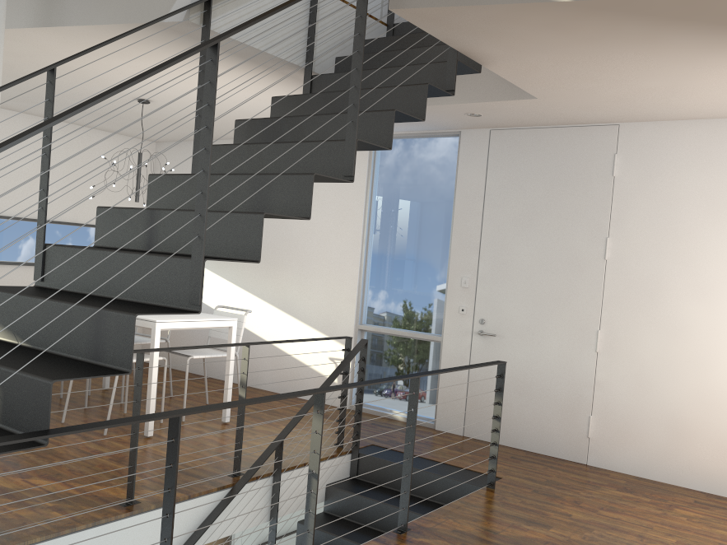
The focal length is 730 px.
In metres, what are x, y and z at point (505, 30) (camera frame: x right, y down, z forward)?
(0.59, -1.01, 3.08)

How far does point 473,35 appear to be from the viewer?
10.4 ft

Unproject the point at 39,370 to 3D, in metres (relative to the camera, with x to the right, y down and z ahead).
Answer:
(-0.87, 0.27, 1.94)

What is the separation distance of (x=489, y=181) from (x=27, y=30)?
3.05m

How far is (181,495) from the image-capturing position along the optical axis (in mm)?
3474

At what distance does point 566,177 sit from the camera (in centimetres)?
487

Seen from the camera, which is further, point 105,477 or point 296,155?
point 105,477

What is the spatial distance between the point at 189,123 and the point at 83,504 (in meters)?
3.57

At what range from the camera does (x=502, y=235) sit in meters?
5.11

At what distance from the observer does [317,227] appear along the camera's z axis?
238 inches

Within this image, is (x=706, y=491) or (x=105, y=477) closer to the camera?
(x=105, y=477)

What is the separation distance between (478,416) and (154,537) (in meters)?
2.57

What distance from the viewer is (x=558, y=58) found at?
341 centimetres

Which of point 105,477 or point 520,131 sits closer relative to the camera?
point 105,477

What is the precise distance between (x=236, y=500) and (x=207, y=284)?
130 inches

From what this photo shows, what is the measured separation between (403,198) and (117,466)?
9.59 ft

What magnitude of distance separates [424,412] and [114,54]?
10.8 feet

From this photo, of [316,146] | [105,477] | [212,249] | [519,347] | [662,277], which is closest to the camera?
[212,249]

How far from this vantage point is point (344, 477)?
4.54m

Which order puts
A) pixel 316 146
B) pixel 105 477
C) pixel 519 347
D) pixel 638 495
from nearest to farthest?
pixel 316 146 → pixel 105 477 → pixel 638 495 → pixel 519 347

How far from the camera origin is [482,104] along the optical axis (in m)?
4.46

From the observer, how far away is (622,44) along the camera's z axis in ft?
10.3

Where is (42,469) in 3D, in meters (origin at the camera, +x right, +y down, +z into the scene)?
(-1.64, 1.01, 3.67)
